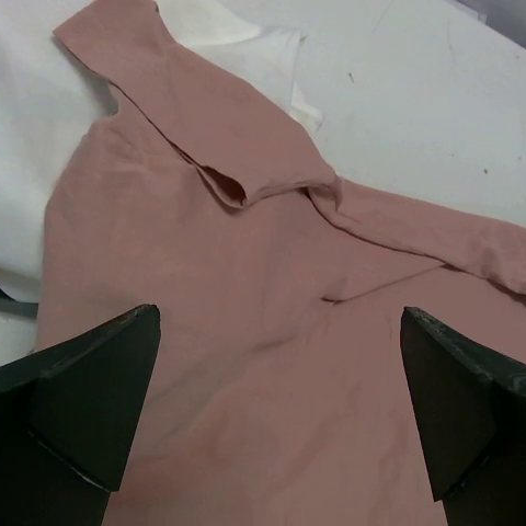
Q: In the frame, is the pink cloth seen at (197, 205) to the right or to the left of the white cloth seen at (24, 106)?
A: right
Q: Looking at the picture, is the white cloth seen at (24, 106) down or up from the pink cloth seen at (197, 205)? Just say which.
A: up
